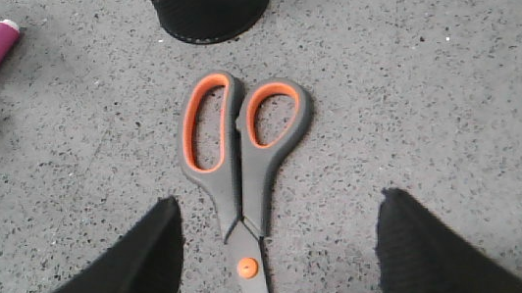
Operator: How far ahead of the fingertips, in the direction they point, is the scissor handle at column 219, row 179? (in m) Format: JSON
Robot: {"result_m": 0.127}
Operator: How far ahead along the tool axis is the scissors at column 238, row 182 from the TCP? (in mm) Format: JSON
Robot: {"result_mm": 127}
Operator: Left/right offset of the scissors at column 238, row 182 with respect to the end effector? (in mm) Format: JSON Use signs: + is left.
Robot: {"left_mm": 23}
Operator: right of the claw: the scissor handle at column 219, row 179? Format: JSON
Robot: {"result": false}
